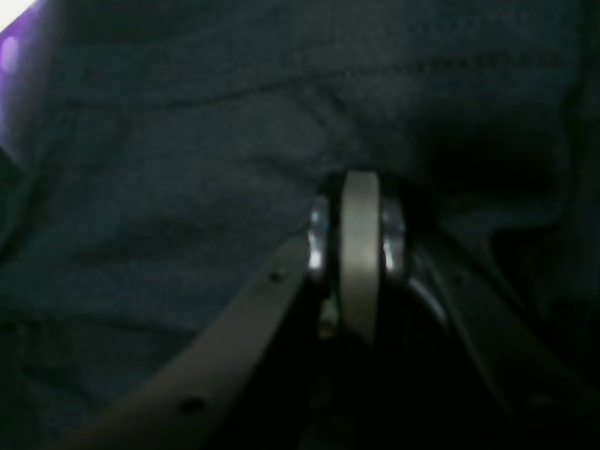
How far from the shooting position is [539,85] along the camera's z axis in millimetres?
91

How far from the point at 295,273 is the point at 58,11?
0.474 ft

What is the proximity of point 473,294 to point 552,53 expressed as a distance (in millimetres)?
56

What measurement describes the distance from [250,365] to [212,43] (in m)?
0.106

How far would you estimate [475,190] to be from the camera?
0.101 meters

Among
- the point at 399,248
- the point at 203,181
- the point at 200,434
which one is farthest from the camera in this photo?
the point at 203,181

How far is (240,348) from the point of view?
0.068 meters

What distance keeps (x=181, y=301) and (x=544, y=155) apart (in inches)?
4.94

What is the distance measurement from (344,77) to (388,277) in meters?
0.053

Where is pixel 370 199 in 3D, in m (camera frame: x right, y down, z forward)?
(0.016, -0.006, 0.099)

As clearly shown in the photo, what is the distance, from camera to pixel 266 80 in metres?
0.130

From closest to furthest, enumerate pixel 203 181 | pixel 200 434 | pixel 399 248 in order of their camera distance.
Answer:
pixel 200 434 → pixel 399 248 → pixel 203 181

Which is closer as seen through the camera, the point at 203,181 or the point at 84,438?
the point at 84,438

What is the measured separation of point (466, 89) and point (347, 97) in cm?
3.1

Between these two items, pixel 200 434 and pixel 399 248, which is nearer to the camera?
pixel 200 434

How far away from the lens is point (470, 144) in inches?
3.92

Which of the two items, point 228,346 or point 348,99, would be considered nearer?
point 228,346

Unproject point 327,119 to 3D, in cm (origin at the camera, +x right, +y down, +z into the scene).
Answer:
(0.8, -2.8, 12.1)

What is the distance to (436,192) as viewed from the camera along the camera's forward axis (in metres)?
0.105

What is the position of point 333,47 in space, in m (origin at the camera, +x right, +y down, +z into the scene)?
(0.009, -0.045, 0.115)

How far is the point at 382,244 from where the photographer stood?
3.69 inches

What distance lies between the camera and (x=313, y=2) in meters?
0.119

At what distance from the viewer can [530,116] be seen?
93 millimetres
